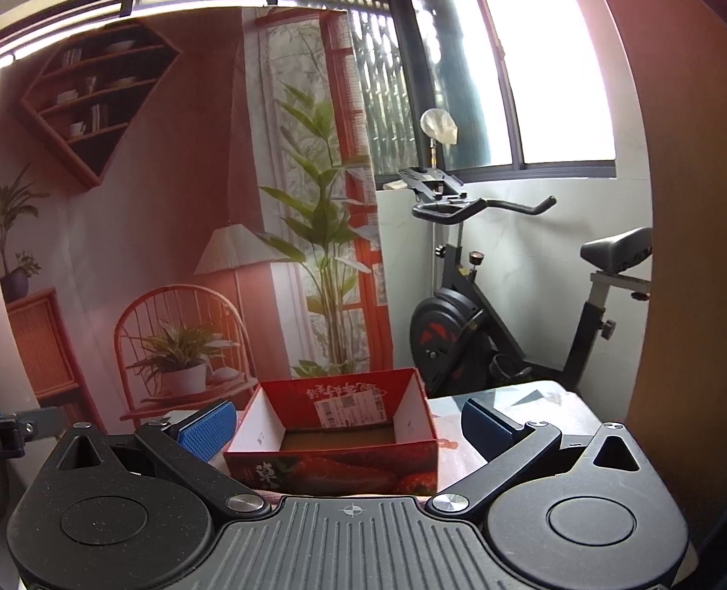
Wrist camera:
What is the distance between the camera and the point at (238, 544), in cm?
4.3 cm
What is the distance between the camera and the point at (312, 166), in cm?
102.0 cm
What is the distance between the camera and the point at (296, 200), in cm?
101.2 cm
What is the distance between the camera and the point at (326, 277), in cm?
109.6 cm
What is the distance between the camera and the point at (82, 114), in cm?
64.1 cm
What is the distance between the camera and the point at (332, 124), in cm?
102.9 cm
